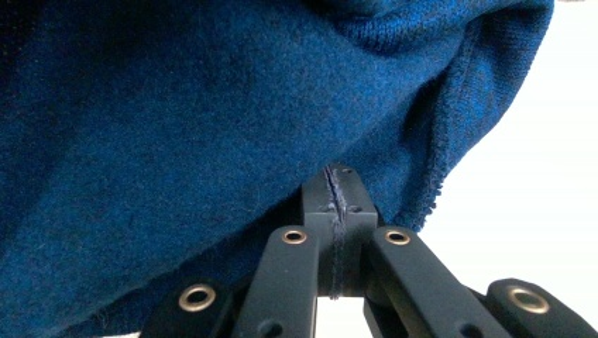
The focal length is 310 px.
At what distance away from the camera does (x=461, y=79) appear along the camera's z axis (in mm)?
129

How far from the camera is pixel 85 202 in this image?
0.092 meters

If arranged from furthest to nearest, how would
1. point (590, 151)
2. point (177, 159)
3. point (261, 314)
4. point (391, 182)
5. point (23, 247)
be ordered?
point (590, 151) > point (391, 182) > point (177, 159) > point (23, 247) > point (261, 314)

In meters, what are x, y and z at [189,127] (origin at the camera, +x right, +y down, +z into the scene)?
(-0.035, -0.013, 0.097)

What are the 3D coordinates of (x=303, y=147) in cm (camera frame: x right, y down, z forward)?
(0.2, -0.8, 10.6)

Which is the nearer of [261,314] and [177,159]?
[261,314]

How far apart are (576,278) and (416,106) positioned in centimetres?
11.5

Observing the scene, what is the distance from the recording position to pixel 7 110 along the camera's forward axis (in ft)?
0.304

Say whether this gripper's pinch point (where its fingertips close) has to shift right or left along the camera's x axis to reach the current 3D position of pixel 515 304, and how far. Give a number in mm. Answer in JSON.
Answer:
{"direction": "right", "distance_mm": 30}

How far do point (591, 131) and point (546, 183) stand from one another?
3.3 cm

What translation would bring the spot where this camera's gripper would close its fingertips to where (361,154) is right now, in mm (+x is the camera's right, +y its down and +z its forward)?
(14, -13, 4)

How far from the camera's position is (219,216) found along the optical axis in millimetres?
84

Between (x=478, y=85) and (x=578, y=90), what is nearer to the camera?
(x=478, y=85)

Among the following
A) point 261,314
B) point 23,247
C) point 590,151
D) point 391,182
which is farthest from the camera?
point 590,151

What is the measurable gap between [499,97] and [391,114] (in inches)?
2.08

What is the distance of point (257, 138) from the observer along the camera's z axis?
0.101 m

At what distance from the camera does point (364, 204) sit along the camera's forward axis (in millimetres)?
83

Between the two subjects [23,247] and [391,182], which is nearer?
[23,247]

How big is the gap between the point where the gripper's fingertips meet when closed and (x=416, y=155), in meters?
0.045

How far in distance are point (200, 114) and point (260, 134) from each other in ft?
0.064

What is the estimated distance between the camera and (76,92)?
94 mm

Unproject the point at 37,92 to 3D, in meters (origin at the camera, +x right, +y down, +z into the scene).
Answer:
(-0.080, -0.024, 0.093)

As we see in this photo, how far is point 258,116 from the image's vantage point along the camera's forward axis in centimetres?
9.8

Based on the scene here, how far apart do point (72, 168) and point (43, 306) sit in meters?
0.040

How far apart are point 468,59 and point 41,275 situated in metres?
0.166

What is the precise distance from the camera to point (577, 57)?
0.526 feet

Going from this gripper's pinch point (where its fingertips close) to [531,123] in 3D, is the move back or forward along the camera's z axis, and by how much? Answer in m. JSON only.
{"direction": "forward", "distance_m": 0.041}
